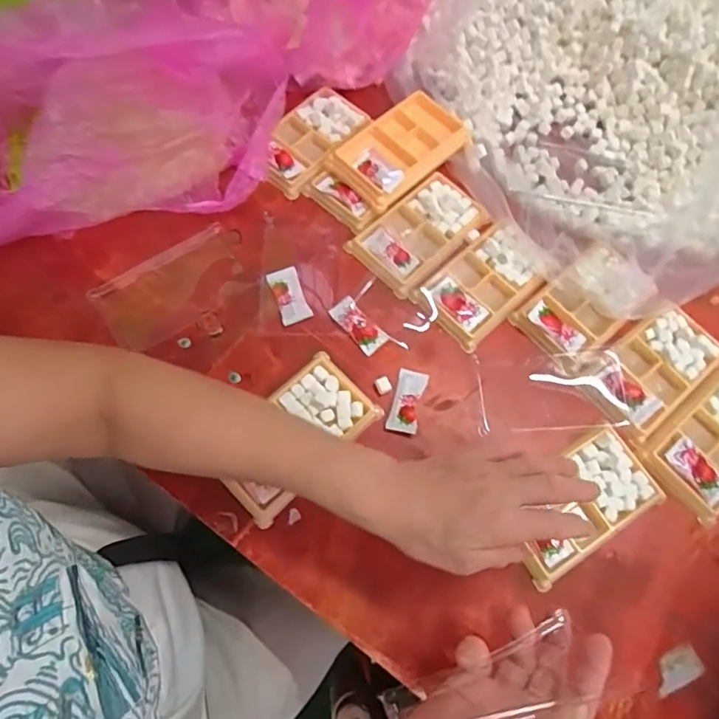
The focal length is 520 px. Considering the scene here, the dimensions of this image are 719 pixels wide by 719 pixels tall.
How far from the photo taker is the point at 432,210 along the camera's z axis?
1.728ft

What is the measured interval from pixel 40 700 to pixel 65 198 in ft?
1.29

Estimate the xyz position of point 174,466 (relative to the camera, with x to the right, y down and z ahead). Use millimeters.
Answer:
(-121, 70, 340)

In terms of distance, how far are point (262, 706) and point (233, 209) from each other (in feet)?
1.54

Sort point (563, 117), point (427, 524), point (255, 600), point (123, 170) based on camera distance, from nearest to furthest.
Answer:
point (427, 524) → point (123, 170) → point (255, 600) → point (563, 117)

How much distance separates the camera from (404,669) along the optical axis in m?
0.38

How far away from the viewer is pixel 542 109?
59.0 cm

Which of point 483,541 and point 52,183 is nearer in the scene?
point 483,541

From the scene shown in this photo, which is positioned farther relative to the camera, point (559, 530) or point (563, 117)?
point (563, 117)

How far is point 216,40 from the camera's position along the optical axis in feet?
1.57

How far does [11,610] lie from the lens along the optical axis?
240 mm

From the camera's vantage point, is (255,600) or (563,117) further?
(563,117)

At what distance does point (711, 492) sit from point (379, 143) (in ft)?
1.49

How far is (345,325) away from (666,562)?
33.8cm

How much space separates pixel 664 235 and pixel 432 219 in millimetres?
233

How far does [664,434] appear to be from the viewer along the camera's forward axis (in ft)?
1.49

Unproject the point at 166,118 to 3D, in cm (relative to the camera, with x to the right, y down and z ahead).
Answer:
(-18.7, -23.3, 50.0)

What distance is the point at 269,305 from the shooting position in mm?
491

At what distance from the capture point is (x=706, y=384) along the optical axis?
1.554 feet

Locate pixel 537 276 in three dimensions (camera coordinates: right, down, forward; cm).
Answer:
(17.6, -8.2, 51.0)

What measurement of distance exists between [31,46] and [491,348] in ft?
1.56

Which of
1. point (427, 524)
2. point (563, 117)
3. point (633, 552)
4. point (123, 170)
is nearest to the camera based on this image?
point (427, 524)

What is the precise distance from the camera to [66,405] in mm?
297
